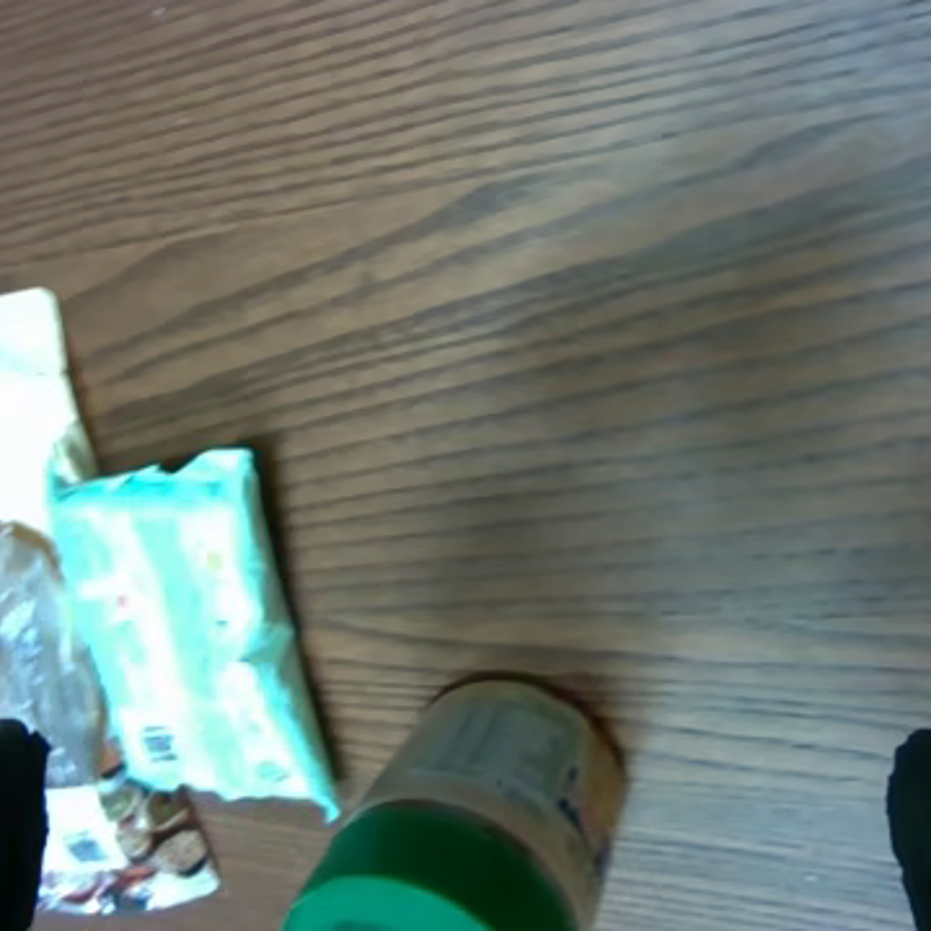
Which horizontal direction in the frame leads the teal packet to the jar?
right
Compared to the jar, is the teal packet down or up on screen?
up
